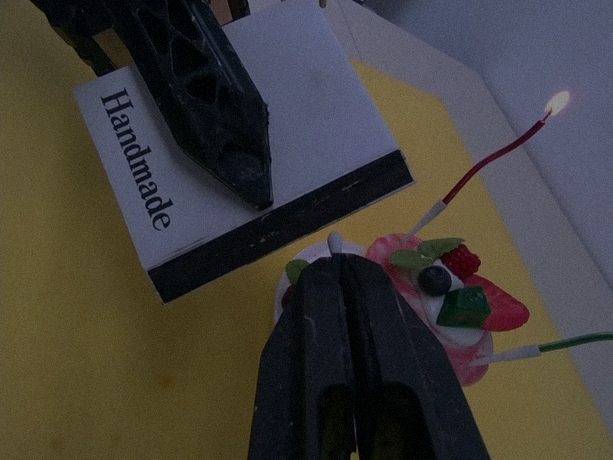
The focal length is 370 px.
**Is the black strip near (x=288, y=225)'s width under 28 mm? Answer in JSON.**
{"result": true}

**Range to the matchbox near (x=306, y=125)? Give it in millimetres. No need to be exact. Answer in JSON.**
{"result_mm": 113}

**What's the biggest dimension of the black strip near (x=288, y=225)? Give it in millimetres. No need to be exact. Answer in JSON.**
{"result_mm": 82}

